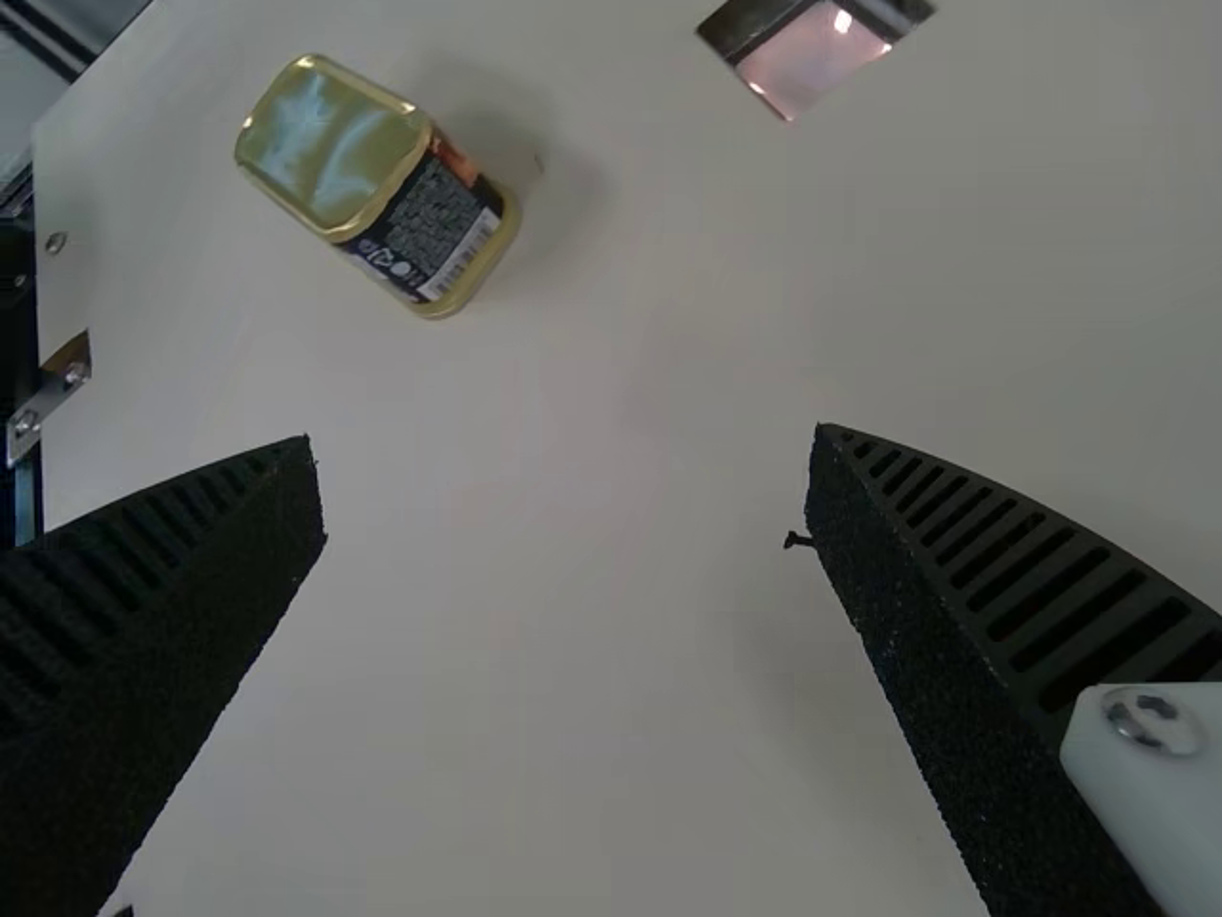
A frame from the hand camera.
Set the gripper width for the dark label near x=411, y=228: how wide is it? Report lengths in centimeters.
4.6 centimeters wide.
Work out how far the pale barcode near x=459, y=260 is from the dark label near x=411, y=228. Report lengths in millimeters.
Best guess: 23 millimeters.
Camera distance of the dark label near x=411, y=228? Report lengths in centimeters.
Somewhere near 23.4 centimeters.
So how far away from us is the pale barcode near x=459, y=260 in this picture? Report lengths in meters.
0.254 meters from the camera.
